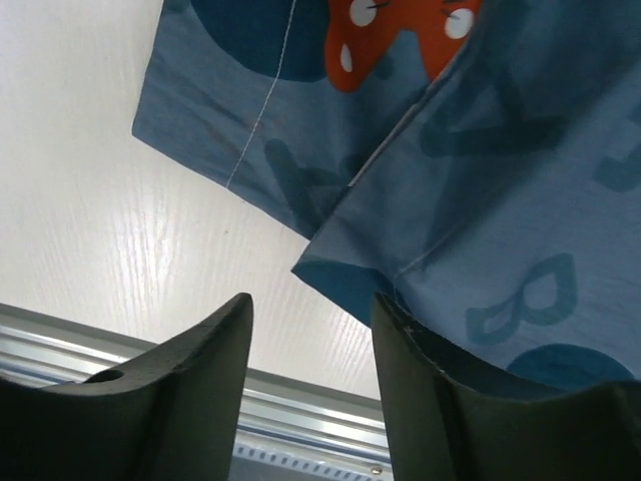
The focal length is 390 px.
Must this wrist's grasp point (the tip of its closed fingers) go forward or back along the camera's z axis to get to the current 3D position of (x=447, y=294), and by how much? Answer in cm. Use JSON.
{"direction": "forward", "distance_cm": 3.2}

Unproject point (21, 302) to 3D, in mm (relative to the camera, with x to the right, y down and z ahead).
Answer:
(-218, 42, 283)

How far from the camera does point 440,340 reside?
97 millimetres

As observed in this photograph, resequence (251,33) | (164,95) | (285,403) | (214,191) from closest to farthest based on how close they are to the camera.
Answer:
(251,33) → (164,95) → (214,191) → (285,403)

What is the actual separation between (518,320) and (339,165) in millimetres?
117

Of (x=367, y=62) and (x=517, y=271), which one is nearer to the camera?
(x=367, y=62)

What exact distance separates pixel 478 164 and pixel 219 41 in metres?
0.11

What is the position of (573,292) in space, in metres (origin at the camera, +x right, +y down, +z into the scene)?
(0.119, 0.023, 0.182)

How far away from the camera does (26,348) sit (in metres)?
0.32

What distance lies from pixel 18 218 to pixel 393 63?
22.7 cm

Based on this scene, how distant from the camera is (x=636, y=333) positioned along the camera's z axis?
0.18 meters

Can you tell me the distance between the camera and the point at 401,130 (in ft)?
0.53

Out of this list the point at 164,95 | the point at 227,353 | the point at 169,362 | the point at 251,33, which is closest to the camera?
the point at 169,362

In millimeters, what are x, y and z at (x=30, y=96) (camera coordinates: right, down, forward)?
(-132, -67, 177)

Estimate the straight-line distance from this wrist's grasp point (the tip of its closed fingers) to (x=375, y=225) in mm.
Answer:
55

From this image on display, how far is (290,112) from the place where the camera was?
0.543ft

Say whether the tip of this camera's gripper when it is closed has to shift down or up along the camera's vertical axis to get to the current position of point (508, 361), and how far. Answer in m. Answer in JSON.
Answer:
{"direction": "down", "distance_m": 0.041}

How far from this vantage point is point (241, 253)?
0.22 metres

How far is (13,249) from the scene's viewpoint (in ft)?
0.81

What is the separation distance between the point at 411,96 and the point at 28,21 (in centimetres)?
15.6

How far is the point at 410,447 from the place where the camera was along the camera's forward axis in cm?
8.6

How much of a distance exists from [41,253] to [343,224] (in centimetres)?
19.6

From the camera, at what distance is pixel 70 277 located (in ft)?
0.84

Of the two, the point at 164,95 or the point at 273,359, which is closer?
the point at 164,95

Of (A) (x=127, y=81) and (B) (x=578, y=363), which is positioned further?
(B) (x=578, y=363)

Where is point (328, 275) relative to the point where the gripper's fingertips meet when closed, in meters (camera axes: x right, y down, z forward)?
(0.007, -0.005, 0.043)

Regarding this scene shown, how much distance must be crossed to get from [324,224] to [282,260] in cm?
4.4
